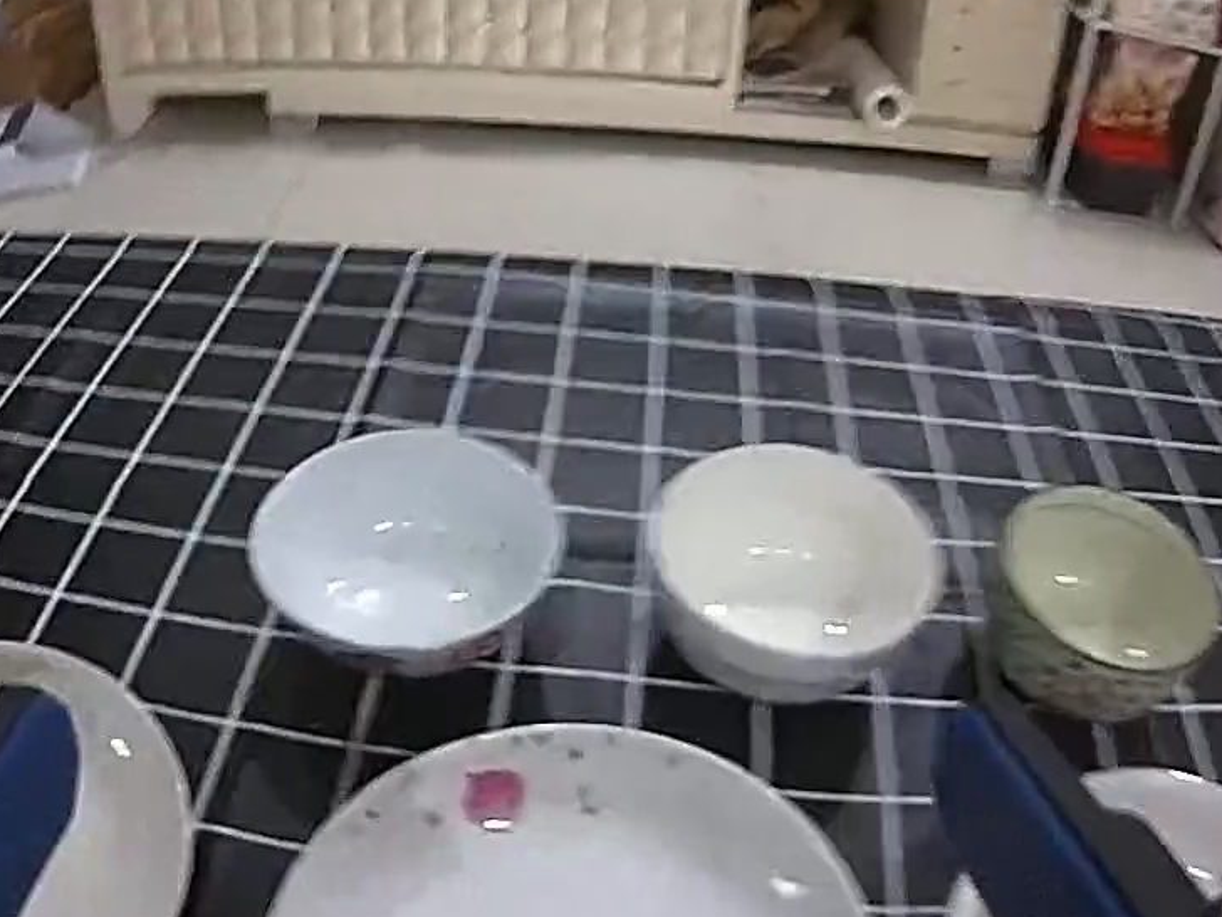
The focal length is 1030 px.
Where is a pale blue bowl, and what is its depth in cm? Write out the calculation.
Position in the image: (408, 544)
Opposite edges: (313, 457), (503, 630)
Apparent size = sqrt((503 - 313)^2 + (630 - 457)^2) = 257 px
Physical size: about 10.2 cm
Depth = focal length * physical size / apparent size = 1030 * 10.2 / 257 = 40.9 cm
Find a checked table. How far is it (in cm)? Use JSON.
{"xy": [165, 402], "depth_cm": 51.7}
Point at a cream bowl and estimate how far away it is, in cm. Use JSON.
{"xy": [794, 561], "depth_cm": 40.9}
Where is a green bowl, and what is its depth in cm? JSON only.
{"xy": [1105, 595], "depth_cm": 38.8}
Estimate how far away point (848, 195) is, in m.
1.623
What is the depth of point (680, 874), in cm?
30.8
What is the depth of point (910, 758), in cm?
35.3
